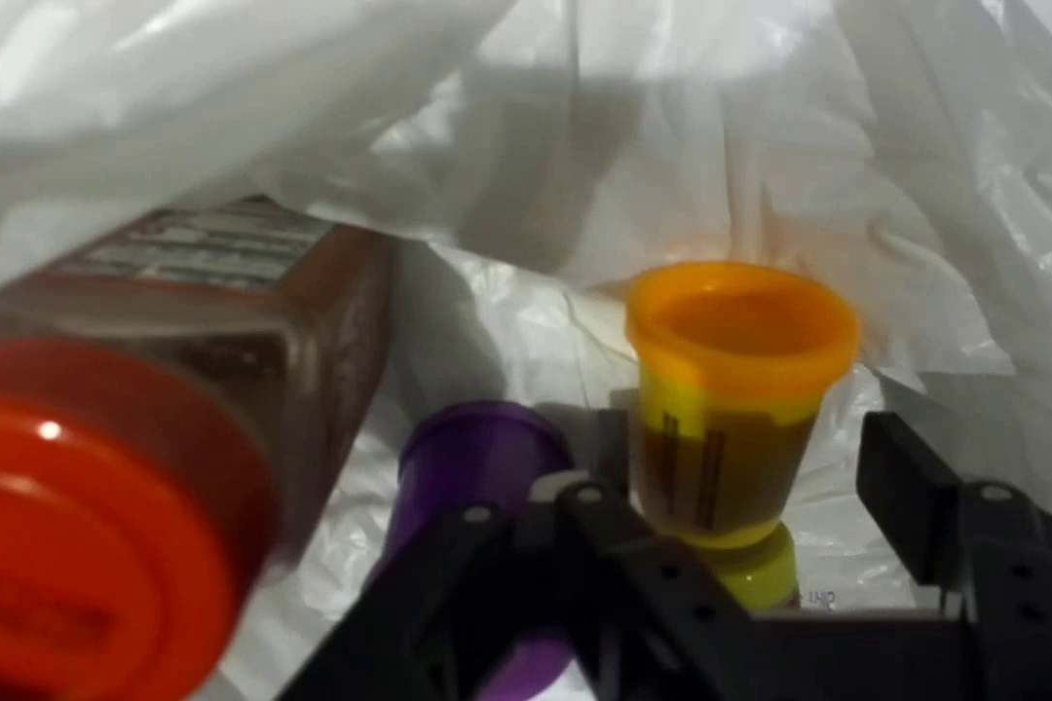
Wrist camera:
Does a tool sliding straight from the bottle located at [192, 342] to the orange lid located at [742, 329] move toward the image's left edge?
=> no
If a robot misplaced the orange lid onto the bottle located at [192, 342]'s location, which direction in the image fixes it, left or right?
=> right
Would the bottle located at [192, 342] need a longer hook than the orange lid to pull it in to the camera?
=> no
